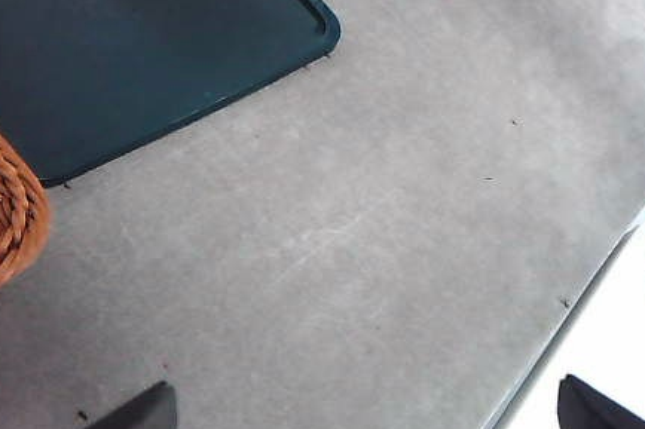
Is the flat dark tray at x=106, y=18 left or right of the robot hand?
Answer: left
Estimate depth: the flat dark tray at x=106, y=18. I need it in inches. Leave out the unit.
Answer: 16.4
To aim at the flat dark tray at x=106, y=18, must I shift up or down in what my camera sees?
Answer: up
